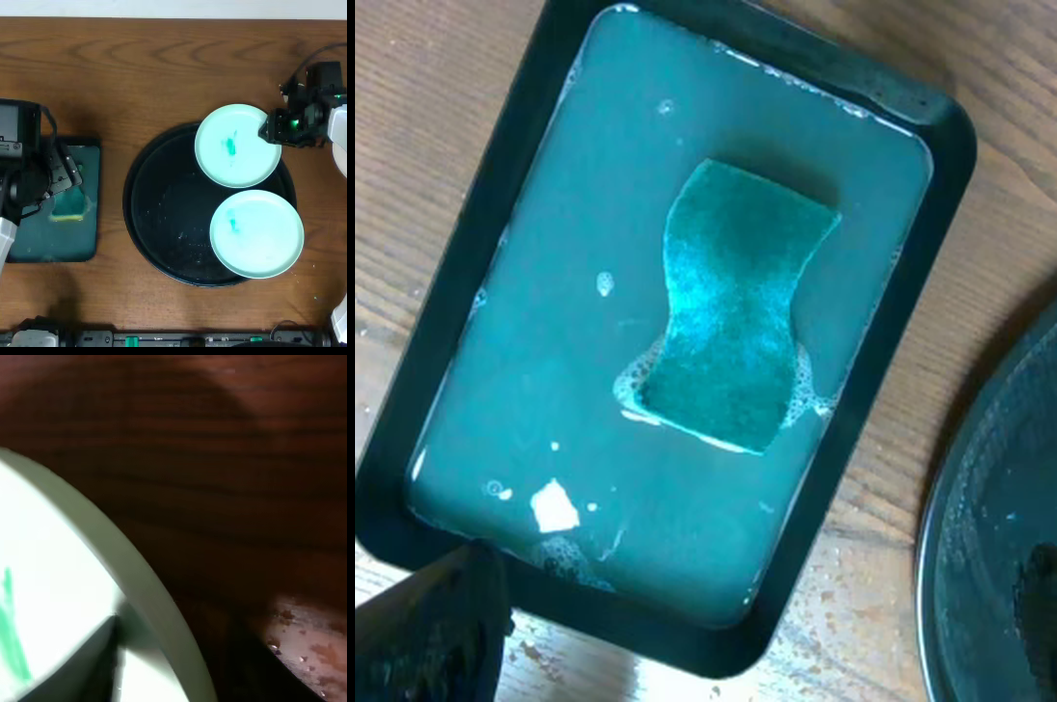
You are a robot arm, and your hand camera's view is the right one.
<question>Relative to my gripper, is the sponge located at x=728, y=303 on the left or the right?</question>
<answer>left</answer>
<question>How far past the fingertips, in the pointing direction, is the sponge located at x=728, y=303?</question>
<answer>0.184m</answer>
